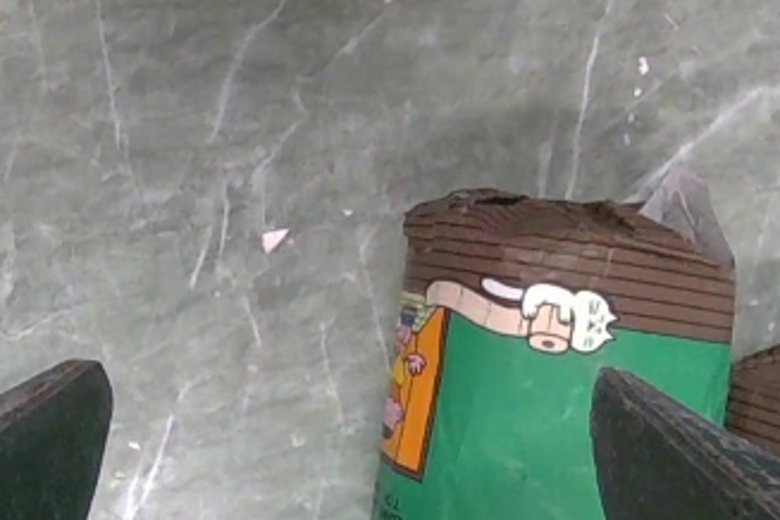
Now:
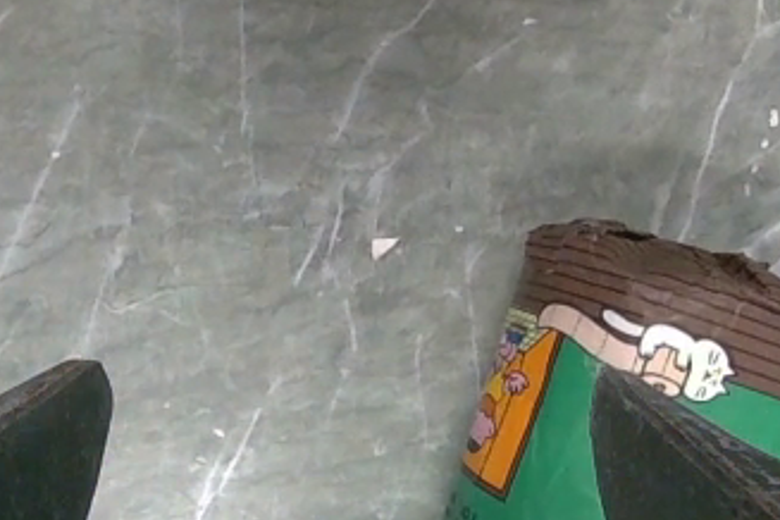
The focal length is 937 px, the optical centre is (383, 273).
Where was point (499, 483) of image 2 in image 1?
[414, 464]
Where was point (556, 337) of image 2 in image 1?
[444, 313]
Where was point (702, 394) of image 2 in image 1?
[589, 344]
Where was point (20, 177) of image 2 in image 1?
out of view
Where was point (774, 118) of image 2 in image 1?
[643, 65]
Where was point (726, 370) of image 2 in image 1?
[608, 317]
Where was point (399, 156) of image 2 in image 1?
[278, 147]
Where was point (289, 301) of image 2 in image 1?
[188, 305]
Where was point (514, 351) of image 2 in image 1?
[408, 333]
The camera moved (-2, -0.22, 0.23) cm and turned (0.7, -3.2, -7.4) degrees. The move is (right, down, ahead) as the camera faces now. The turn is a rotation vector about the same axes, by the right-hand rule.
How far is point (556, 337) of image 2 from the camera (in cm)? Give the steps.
Same point in image 1: (444, 313)
Lens distortion: small
Corrected for the turn = (444, 313) rotated by (-0.7, 3.2, 7.4) degrees = (490, 336)
Disparity in x = 490 − 556 = -66 px
Pixels from centre = 490 − 383 = 107 px
Depth = (focal length × move right − pixels from centre × move ahead) / disparity = (937 × (-2) − 107 × 0.23) / (-66) = (-1874 − 24.61) / (-66) = -1898.61 / (-66) = 28.8 cm
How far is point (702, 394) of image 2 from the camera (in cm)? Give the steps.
Same point in image 1: (589, 344)
Lens distortion: small
Corrected for the turn = (589, 344) rotated by (-0.7, 3.2, 7.4) degrees = (633, 386)
Disparity in x = 633 − 702 = -69 px
Pixels from centre = 633 − 383 = 250 px
Depth = (focal length × move right − pixels from centre × move ahead) / disparity = (937 × (-2) − 250 × 0.23) / (-69) = (-1874 − 57.5) / (-69) = -1931.5 / (-69) = 28.0 cm
